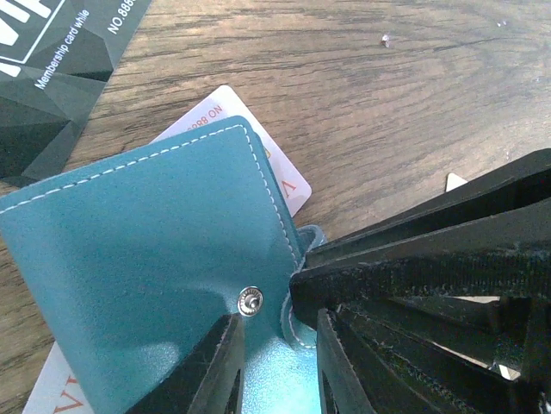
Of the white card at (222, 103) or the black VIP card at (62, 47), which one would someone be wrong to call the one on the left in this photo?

The white card.

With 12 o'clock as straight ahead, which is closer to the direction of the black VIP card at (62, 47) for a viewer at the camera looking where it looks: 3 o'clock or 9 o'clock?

9 o'clock.

